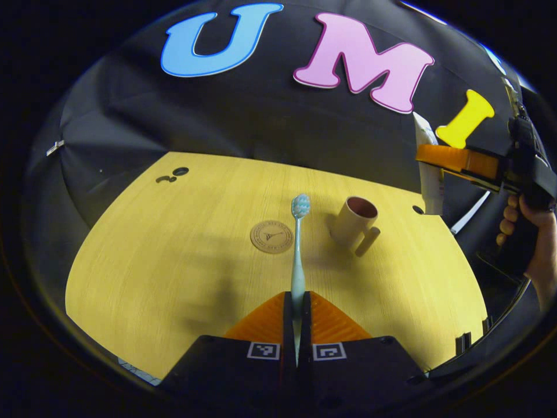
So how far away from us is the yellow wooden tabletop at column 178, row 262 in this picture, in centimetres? It's roughly 30.4 centimetres from the lens.
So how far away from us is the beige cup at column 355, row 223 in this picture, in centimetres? It's roughly 33.9 centimetres from the lens.
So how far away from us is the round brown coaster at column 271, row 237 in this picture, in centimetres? It's roughly 38.8 centimetres from the lens.
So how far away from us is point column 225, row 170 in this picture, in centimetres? It's roughly 58.7 centimetres from the lens.
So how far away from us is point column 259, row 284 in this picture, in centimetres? It's roughly 29.8 centimetres from the lens.
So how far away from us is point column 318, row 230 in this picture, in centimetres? It's roughly 42.2 centimetres from the lens.
